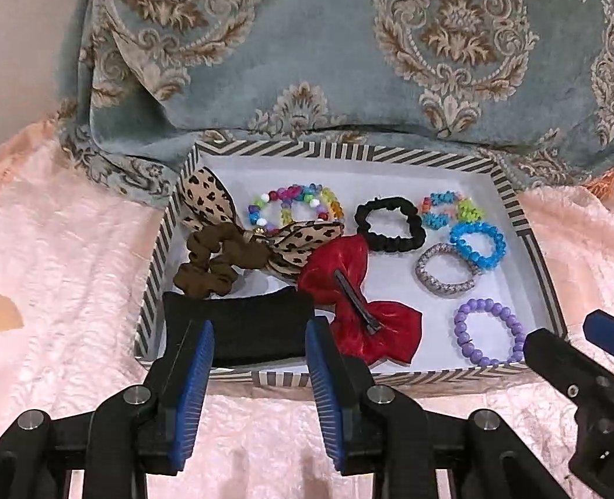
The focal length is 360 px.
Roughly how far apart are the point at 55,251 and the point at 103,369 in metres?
0.153

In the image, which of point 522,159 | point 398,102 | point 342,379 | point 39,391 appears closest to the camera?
point 342,379

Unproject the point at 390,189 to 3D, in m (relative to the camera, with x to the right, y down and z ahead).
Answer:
(0.086, -0.060, 0.356)

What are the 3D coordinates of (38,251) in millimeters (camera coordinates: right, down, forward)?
(-264, 5, 284)

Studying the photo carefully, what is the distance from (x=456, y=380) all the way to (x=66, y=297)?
1.050ft

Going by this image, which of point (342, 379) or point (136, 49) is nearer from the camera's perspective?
point (342, 379)

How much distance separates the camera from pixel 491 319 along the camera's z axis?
0.275 meters

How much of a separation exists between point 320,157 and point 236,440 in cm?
27.1

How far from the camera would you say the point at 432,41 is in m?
0.326

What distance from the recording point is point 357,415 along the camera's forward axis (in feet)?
0.247

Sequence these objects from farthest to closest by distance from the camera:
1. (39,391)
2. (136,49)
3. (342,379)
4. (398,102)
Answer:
1. (398,102)
2. (136,49)
3. (39,391)
4. (342,379)

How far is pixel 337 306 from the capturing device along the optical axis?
25.9 centimetres

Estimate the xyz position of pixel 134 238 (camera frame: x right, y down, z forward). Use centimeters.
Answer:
(-15.6, -0.9, 30.0)

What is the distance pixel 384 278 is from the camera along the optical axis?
0.969 ft

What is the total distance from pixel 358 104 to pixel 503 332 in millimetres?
264

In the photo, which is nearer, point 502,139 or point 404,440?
point 404,440

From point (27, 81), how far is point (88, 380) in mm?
474

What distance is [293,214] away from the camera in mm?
330

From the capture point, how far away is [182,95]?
330 millimetres

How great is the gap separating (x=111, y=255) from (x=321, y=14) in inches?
12.57

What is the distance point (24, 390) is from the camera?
201mm

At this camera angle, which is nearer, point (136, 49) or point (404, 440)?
point (404, 440)

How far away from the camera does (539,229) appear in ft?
1.157
